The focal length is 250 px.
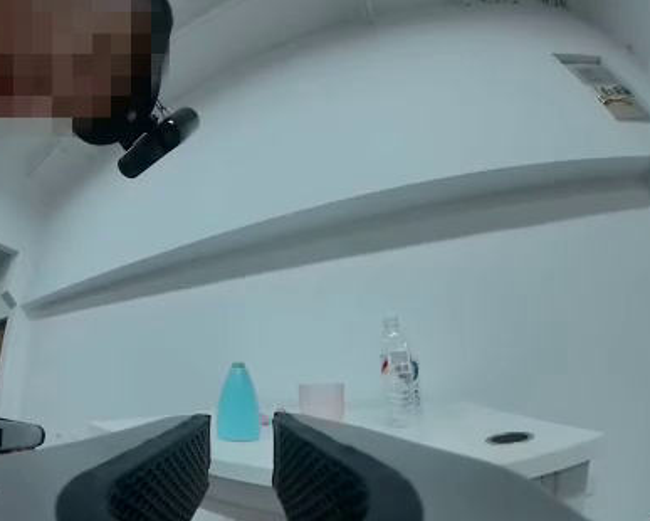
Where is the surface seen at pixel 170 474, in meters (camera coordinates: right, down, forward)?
(-0.046, 0.072, 0.056)

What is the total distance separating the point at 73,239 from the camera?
1.526 meters

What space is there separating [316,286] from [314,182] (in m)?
0.431

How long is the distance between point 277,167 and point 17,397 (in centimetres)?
335.9

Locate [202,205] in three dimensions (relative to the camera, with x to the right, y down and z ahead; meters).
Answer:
(-0.609, -0.298, 1.199)

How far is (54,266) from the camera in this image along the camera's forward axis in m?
1.480

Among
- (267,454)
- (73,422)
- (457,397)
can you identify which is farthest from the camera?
(73,422)

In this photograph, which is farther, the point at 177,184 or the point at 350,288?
the point at 177,184

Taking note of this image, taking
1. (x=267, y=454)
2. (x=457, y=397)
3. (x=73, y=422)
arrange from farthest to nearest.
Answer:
(x=73, y=422) > (x=457, y=397) > (x=267, y=454)

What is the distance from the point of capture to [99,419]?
0.939 metres

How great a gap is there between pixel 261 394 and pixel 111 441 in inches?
38.78

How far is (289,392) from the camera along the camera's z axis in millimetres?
889

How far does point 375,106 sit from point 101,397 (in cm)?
221.7

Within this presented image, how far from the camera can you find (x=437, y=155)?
3.264 ft

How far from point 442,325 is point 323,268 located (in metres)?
0.498

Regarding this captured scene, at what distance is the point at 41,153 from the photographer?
1.789m

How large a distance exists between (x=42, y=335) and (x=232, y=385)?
2.684 metres

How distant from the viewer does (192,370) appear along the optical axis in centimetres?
99.3

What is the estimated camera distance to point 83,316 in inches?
51.84

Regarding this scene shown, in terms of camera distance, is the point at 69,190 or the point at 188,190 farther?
the point at 69,190

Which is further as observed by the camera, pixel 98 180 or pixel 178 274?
pixel 98 180

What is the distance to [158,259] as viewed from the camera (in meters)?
1.175

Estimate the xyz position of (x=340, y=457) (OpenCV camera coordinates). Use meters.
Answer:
(0.008, 0.060, 0.067)
